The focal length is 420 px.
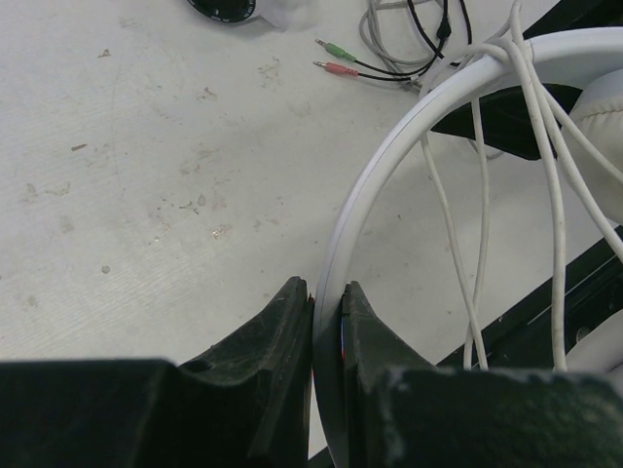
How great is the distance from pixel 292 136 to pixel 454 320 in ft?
0.85

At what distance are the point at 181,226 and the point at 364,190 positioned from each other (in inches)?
11.87

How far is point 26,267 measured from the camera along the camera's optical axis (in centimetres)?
35.7

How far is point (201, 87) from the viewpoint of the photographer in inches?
16.48

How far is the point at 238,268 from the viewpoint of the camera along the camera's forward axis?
1.311 feet

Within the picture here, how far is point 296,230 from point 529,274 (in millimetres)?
284

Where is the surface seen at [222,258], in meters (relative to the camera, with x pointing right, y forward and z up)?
(-0.082, 0.397, -0.023)

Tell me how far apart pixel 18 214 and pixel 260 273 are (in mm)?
205

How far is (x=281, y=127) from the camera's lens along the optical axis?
0.43 metres

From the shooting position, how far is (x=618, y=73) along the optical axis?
12.0cm

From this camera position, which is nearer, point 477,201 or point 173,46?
point 173,46

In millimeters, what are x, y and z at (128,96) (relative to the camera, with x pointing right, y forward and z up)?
(-167, 400, 127)

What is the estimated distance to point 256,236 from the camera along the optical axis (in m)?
0.41

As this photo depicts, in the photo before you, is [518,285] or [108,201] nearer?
[108,201]

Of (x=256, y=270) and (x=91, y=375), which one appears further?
(x=256, y=270)

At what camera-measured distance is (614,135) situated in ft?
0.39

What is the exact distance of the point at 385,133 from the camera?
0.46 m

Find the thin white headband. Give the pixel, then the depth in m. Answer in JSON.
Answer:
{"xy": [369, 195], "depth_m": 0.123}
